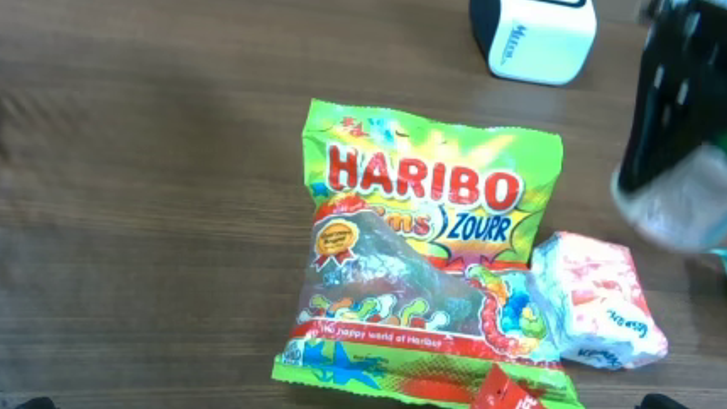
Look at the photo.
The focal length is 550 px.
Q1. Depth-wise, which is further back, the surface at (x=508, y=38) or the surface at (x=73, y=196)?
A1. The surface at (x=508, y=38).

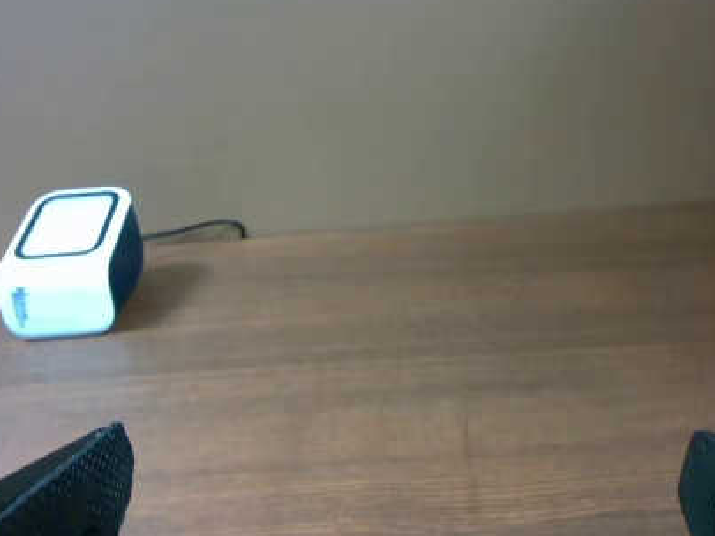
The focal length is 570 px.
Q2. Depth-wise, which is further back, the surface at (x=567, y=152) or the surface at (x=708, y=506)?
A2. The surface at (x=567, y=152).

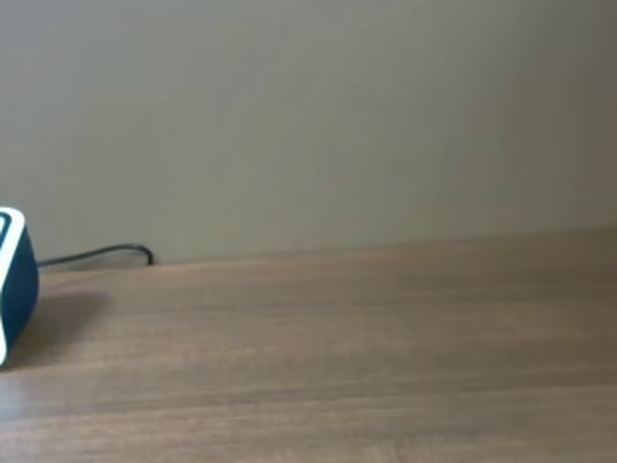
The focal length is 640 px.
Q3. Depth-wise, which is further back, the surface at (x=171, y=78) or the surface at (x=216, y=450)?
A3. The surface at (x=171, y=78).

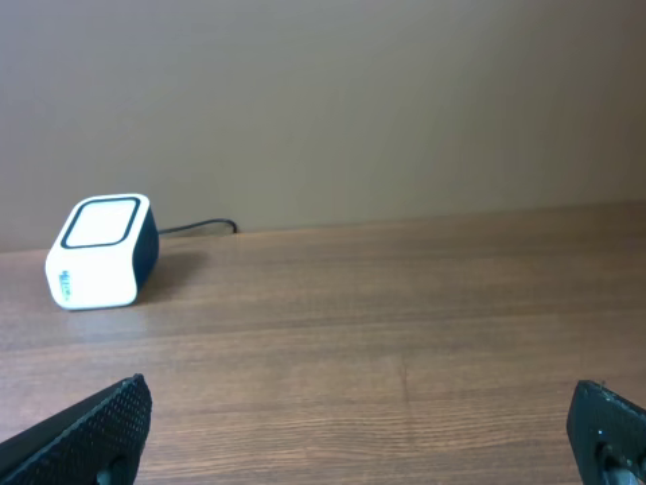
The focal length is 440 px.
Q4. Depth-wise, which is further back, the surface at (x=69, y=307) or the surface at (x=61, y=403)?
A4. The surface at (x=69, y=307).

